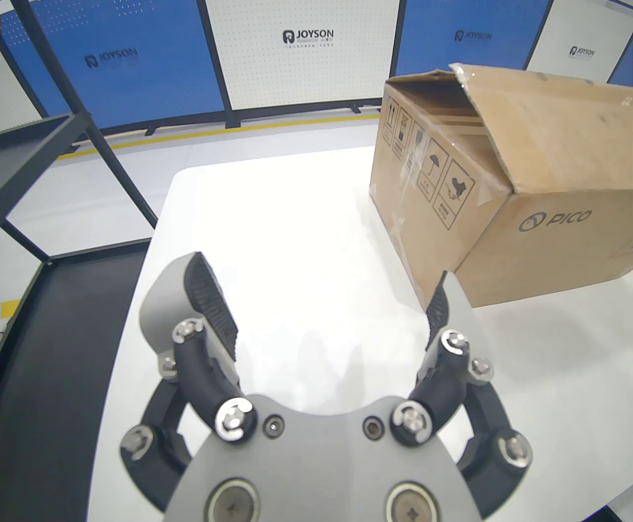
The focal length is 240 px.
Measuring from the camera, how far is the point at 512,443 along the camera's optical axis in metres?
0.061

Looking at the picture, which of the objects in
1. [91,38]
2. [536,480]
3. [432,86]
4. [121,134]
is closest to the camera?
[536,480]

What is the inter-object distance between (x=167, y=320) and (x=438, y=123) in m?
0.249

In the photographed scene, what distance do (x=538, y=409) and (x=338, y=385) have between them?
0.187m

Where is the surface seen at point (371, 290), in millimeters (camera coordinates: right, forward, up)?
(59, 290, -37)

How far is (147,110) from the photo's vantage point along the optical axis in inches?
69.86

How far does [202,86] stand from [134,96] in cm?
51.2

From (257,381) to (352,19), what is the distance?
2.514 m

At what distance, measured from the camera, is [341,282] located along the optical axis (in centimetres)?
29.8

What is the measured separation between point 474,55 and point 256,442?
3.102 meters

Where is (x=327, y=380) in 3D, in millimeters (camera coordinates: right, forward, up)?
(4, 225, -115)

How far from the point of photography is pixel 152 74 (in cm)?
161.9

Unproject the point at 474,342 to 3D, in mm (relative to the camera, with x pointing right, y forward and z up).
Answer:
(55, 83, -30)

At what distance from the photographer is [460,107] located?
0.781 ft

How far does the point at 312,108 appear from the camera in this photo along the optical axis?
83.94 inches

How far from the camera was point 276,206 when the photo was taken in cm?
39.1

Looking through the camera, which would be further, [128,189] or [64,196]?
[64,196]

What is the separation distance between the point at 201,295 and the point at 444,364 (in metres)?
0.092

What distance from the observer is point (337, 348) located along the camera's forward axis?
0.246 meters

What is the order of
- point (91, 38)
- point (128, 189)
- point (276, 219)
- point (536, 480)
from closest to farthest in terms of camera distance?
point (536, 480)
point (276, 219)
point (128, 189)
point (91, 38)

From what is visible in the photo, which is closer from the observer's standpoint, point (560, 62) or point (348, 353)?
point (348, 353)

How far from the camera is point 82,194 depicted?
4.607 feet

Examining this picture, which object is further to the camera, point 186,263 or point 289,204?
point 289,204
